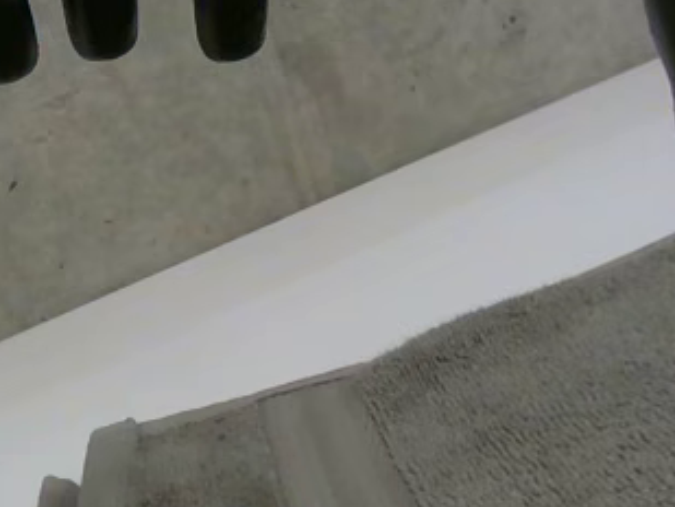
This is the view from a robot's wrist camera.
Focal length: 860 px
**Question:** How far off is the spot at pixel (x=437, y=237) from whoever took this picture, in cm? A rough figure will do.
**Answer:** 50

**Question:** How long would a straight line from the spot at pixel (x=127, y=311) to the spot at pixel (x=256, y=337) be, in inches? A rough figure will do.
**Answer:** 7

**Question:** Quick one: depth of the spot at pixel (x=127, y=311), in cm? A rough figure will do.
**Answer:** 57

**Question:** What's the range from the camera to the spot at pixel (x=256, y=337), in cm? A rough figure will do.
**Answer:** 43

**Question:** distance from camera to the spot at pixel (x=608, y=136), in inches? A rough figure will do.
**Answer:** 24

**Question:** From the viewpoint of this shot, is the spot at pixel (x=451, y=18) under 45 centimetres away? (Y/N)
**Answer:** N

